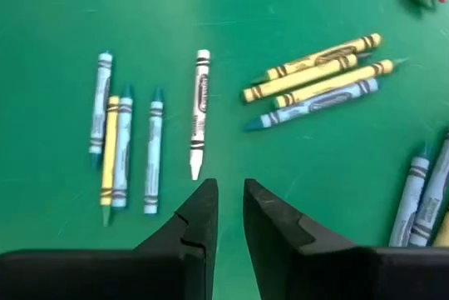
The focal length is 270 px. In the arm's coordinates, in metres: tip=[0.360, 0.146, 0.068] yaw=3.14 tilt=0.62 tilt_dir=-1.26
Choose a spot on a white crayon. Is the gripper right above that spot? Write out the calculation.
White crayon: pixel (199, 112)
Where the gripper would land: (248, 199)
Gap right in the image ≈ -0.031 m
Gap up in the image ≈ 0.058 m
Image right, in the arm's axes = (cos(yaw), sin(yaw)) = (cos(3.14), sin(3.14)) = (-1.000, 0.002)
Image up, in the arm's axes = (-sin(yaw), cos(yaw)) = (-0.002, -1.000)
Move = gap right × image right + gap up × image up = -0.031 × (-1.000, 0.002) + 0.058 × (-0.002, -1.000) = (0.031, -0.058) m
New position = tip + move = (0.360, 0.146) + (0.031, -0.058) = (0.391, 0.088) m
Length of the move = √(0.031² + (-0.058)²) = 0.066 m
Lined up (within 0.02 m)? 0.066 ≥ 0.02, so no
